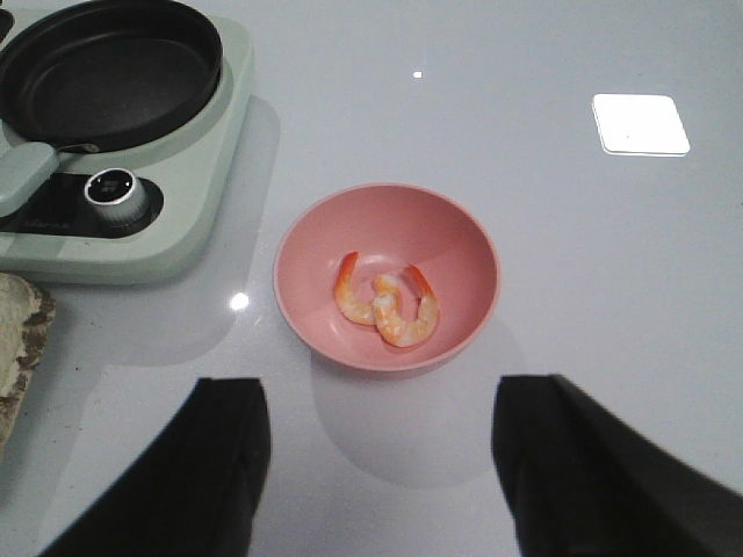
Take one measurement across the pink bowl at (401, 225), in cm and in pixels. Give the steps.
Actual size ≈ 13.2 cm
Edge pixels: (274, 277), (499, 277)
Size in pixels = 499 − 274 = 225 px
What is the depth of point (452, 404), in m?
0.35
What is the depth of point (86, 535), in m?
0.07
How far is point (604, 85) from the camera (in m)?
0.52
